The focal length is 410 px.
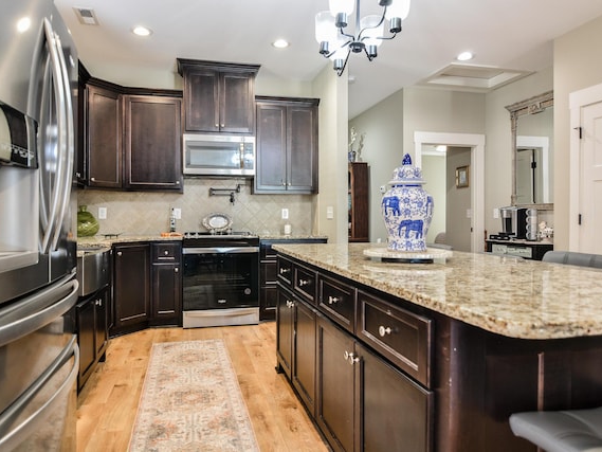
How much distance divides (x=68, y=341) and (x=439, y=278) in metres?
1.31

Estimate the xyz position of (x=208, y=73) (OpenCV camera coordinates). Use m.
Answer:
(-0.96, -1.59, 4.27)

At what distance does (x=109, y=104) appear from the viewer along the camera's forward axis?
4026 mm

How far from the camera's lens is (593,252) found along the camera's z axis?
11.8 ft

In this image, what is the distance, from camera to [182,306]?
4.02 metres

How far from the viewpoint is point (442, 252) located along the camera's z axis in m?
1.90

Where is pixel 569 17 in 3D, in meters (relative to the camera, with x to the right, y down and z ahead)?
(2.24, -1.74, 3.49)

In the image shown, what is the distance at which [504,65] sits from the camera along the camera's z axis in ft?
15.0

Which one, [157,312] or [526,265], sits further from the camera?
[157,312]

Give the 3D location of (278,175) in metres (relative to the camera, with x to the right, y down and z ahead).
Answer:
(-0.25, -0.57, 4.59)

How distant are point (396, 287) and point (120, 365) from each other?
8.48 ft

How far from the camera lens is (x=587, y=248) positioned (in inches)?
143

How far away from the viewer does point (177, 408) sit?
2.28m

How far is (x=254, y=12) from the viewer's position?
3223 millimetres

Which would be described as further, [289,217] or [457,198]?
[457,198]

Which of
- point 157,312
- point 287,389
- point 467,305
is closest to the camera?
point 467,305

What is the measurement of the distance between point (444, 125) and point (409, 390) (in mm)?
5122

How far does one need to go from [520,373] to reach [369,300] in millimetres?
493

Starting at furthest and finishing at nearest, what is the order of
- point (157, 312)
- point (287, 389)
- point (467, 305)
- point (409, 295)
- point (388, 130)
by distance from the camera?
point (388, 130) → point (157, 312) → point (287, 389) → point (409, 295) → point (467, 305)

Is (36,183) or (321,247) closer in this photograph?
(36,183)

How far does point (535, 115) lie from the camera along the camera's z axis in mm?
4851

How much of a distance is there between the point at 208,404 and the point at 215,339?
136cm

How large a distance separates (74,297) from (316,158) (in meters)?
3.54
